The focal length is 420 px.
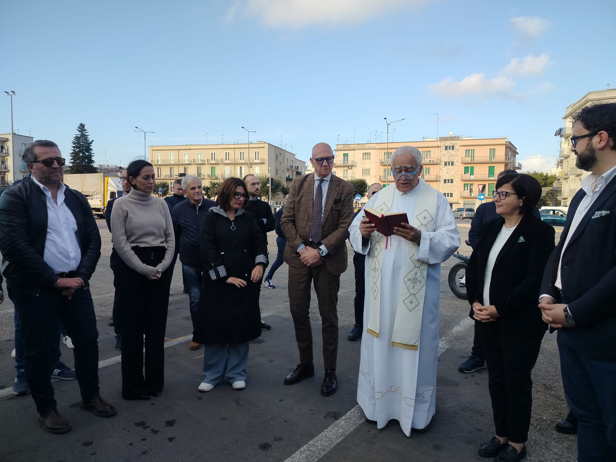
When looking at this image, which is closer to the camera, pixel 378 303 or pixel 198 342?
pixel 378 303

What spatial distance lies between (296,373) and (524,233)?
95.6 inches

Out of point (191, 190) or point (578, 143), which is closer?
point (578, 143)

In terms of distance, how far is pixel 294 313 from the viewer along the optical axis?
4.09 m

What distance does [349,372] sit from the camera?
438 cm

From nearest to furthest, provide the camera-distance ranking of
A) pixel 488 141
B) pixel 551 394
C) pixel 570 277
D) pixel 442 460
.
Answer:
pixel 570 277, pixel 442 460, pixel 551 394, pixel 488 141

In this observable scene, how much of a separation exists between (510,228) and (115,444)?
124 inches

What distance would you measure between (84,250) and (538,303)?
3.47m

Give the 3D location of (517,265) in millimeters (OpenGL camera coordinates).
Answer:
(1412, -231, -2859)

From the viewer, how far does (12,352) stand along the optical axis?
4652 mm

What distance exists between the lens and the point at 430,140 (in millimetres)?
77000

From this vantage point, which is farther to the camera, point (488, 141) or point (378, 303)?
point (488, 141)

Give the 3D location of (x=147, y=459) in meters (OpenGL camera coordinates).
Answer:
(-1.05, -1.49, -2.77)

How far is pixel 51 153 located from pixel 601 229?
3694 mm

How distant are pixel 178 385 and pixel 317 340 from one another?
6.19 feet

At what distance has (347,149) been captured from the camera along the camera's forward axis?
78000 mm

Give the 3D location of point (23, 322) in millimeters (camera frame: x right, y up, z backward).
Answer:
(-2108, -679, -3146)

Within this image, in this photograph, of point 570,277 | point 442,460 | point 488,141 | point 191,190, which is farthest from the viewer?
point 488,141

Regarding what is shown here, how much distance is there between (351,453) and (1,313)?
584cm

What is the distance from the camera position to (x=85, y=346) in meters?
3.41

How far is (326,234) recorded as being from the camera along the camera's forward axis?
402cm

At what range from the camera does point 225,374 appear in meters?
4.11

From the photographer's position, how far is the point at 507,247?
9.51 feet
